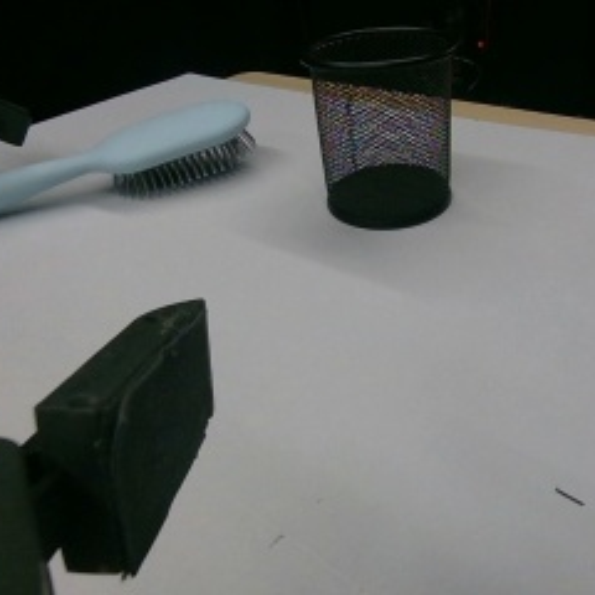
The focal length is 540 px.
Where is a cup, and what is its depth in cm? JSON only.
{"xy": [383, 68], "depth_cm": 27.2}
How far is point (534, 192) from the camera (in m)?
0.358
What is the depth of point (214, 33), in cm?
150.1
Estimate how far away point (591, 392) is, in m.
0.219
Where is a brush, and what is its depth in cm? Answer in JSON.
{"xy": [184, 145], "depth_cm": 37.7}
